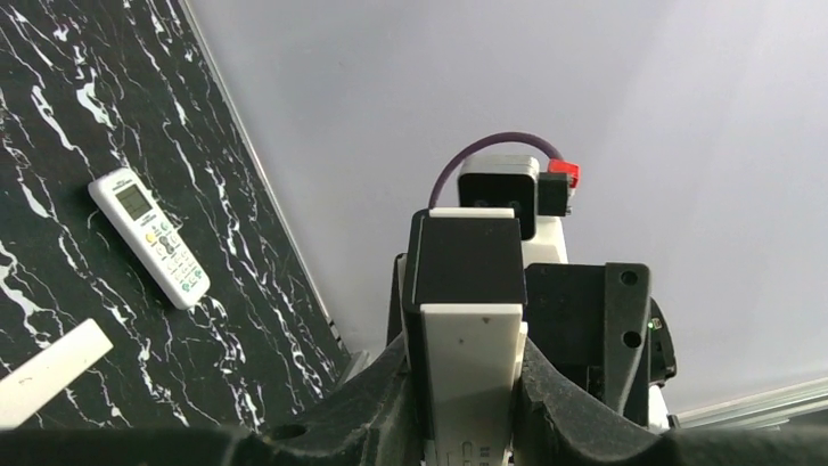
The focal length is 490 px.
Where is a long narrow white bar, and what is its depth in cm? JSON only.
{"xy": [44, 375], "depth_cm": 33.2}
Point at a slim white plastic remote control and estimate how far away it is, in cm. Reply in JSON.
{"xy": [119, 193], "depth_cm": 41.4}
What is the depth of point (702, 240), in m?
0.768
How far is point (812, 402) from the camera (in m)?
0.842
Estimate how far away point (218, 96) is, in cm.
65.1
